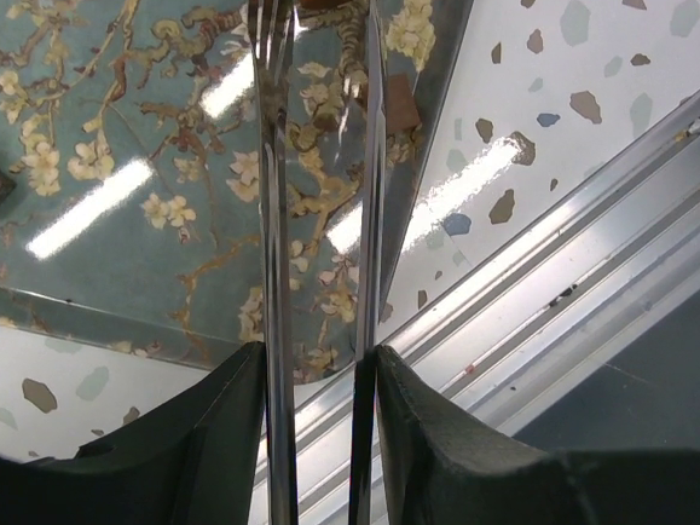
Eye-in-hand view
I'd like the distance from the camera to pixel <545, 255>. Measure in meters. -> approx. 0.250 meters
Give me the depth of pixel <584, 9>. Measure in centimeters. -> approx. 23.6 centimeters
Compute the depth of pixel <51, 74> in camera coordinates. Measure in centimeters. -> approx. 20.7 centimeters
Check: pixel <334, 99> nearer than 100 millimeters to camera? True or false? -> false
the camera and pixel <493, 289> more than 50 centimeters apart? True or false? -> false
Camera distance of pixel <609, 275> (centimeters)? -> approx. 25.4 centimeters
